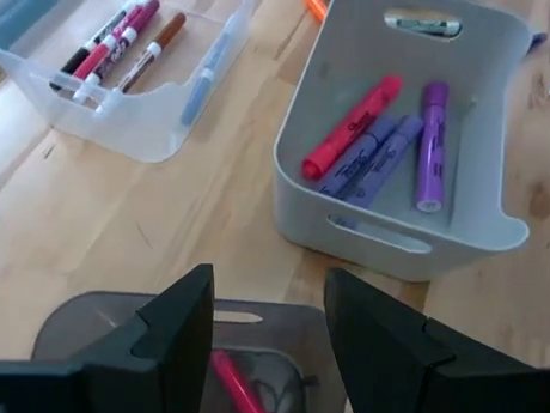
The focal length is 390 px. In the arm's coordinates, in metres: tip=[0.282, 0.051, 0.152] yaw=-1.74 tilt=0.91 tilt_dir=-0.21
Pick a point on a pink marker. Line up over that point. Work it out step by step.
Pink marker: pixel (141, 19)
Going straight down, the gripper lands at: (247, 380)
Gap right in the picture ≈ -0.100 m
Gap up in the picture ≈ 0.310 m
Picture right, in the arm's axes = (cos(yaw), sin(yaw)) = (cos(-1.74), sin(-1.74)) = (-0.168, -0.986)
Picture up, in the arm's axes = (-sin(yaw), cos(yaw)) = (0.986, -0.168)
Move = gap right * picture right + gap up * picture up = -0.100 * (-0.168, -0.986) + 0.310 * (0.986, -0.168) = (0.322, 0.047) m
Target = tip + move = (0.282, 0.051) + (0.322, 0.047) = (0.604, 0.098) m
Distance to move = sqrt(0.322^2 + 0.047^2) = 0.325 m
Lined up before the move (within 0.02 m)? 0.325 >= 0.02, so no
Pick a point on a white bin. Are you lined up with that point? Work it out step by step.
White bin: pixel (421, 235)
Going straight down, the gripper lands at: (247, 380)
Gap right in the picture ≈ 0.087 m
Gap up in the picture ≈ 0.057 m
Picture right, in the arm's axes = (cos(yaw), sin(yaw)) = (cos(-1.74), sin(-1.74)) = (-0.168, -0.986)
Picture up, in the arm's axes = (-sin(yaw), cos(yaw)) = (0.986, -0.168)
Move = gap right * picture right + gap up * picture up = 0.087 * (-0.168, -0.986) + 0.057 * (0.986, -0.168) = (0.042, -0.095) m
Target = tip + move = (0.282, 0.051) + (0.042, -0.095) = (0.324, -0.044) m
Distance to move = sqrt(0.042^2 + (-0.095)^2) = 0.104 m
Lined up (within 0.02 m)? 0.104 >= 0.02, so no
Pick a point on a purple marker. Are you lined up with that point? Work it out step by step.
Purple marker: pixel (428, 192)
Going straight down, the gripper lands at: (247, 380)
Gap right in the picture ≈ 0.130 m
Gap up in the picture ≈ 0.123 m
Picture right, in the arm's axes = (cos(yaw), sin(yaw)) = (cos(-1.74), sin(-1.74)) = (-0.168, -0.986)
Picture up, in the arm's axes = (-sin(yaw), cos(yaw)) = (0.986, -0.168)
Move = gap right * picture right + gap up * picture up = 0.130 * (-0.168, -0.986) + 0.123 * (0.986, -0.168) = (0.099, -0.149) m
Target = tip + move = (0.282, 0.051) + (0.099, -0.149) = (0.381, -0.098) m
Distance to move = sqrt(0.099^2 + (-0.149)^2) = 0.179 m
Lined up (within 0.02 m)? 0.179 >= 0.02, so no
